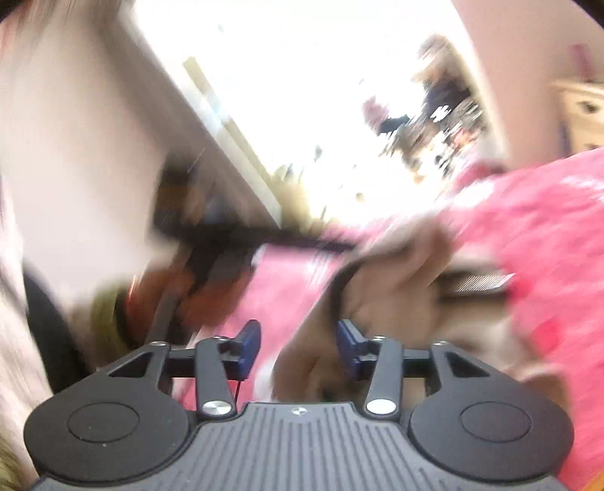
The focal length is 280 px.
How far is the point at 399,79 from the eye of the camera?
2193mm

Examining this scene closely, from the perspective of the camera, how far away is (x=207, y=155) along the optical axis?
1614mm

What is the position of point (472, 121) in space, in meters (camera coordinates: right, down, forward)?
(1.121, -0.887, 1.420)

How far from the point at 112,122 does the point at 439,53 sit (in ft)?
6.81

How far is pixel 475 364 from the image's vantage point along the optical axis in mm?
71

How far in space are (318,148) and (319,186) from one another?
451mm

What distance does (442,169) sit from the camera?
1.80 m

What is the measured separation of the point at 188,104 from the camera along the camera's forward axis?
4.741ft

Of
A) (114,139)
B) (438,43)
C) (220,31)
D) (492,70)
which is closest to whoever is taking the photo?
(492,70)

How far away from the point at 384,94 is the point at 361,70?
33.2 centimetres

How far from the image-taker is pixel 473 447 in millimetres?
40

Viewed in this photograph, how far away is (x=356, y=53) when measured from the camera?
7.020ft

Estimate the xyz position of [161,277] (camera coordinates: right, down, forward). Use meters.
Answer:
(-0.127, 0.017, 0.237)

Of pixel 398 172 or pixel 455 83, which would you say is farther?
pixel 398 172

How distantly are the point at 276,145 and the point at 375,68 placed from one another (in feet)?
4.30

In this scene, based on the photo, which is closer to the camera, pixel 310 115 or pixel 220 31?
pixel 220 31

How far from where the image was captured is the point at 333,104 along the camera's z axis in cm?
245.8

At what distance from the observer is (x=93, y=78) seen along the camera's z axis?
3.911 feet

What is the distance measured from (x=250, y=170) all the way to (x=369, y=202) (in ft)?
3.08

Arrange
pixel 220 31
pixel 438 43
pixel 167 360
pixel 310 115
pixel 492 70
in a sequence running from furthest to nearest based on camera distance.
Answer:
pixel 310 115 > pixel 220 31 > pixel 438 43 > pixel 492 70 > pixel 167 360

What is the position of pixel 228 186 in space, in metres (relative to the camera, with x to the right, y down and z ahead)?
(-0.458, -0.458, 1.714)

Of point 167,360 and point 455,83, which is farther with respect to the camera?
point 455,83

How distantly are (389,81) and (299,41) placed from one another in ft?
3.13
